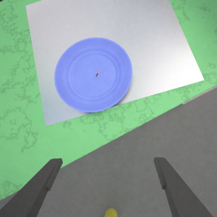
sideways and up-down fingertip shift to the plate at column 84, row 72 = left 3in; up 1in
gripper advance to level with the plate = 10in
